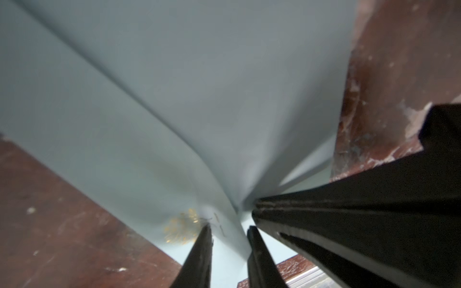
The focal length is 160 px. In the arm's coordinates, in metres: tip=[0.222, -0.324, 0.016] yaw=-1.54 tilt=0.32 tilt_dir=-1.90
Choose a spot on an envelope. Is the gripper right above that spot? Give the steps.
Envelope: at (199, 75)
Spot straight below the gripper: (228, 229)
Gap right in the picture ≈ -0.008 m
Gap up in the picture ≈ 0.083 m
Picture right, in the arm's axes = (cos(yaw), sin(yaw)) = (cos(-1.54), sin(-1.54)) = (0.031, -1.000)
Picture up, in the arm's axes = (-sin(yaw), cos(yaw)) = (1.000, 0.031)
Move = gap right · picture right + gap up · picture up = -0.008 · (0.031, -1.000) + 0.083 · (1.000, 0.031) = (0.083, 0.011) m
Goal = tip + move = (0.222, -0.324) + (0.083, 0.011) = (0.305, -0.313) m
Length of the move = √(0.083² + 0.011²) = 0.084 m
Lined up (within 0.02 m)? 0.084 ≥ 0.02, so no
